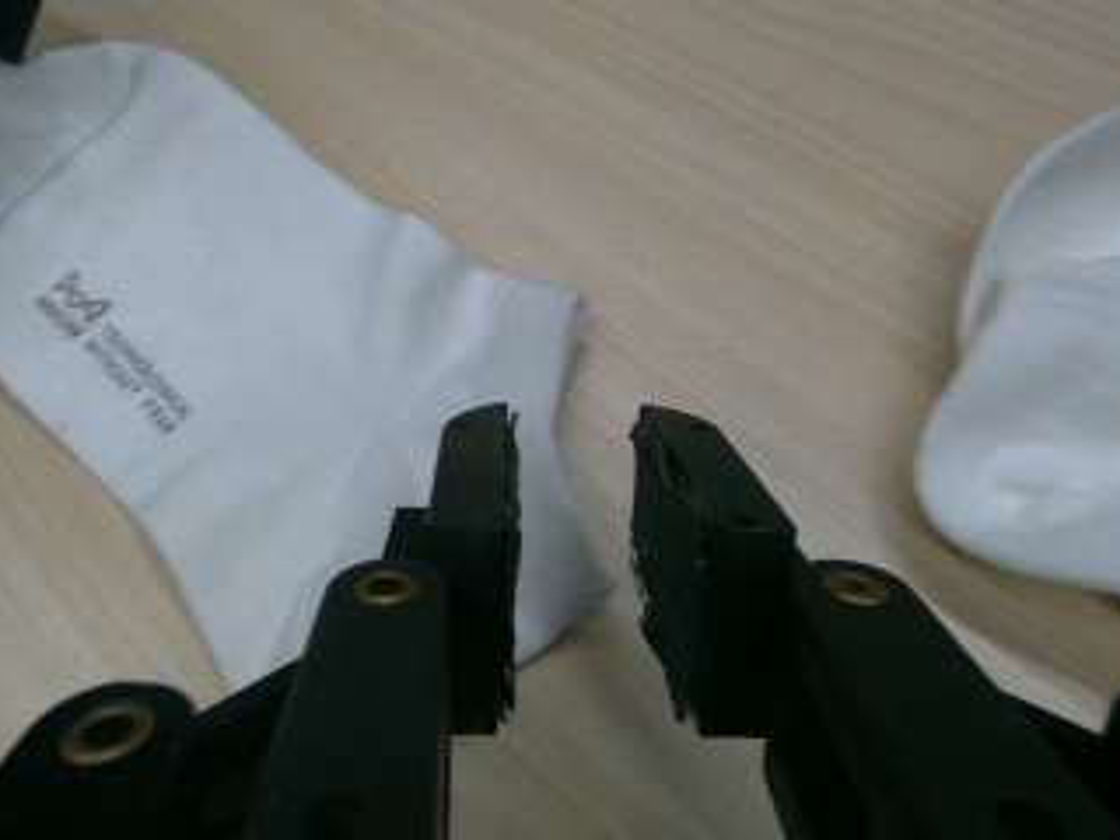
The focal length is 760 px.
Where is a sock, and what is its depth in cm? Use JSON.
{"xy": [243, 330], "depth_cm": 15.7}
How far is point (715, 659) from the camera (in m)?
0.071
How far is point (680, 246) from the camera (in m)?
0.164
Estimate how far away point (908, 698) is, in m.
0.054
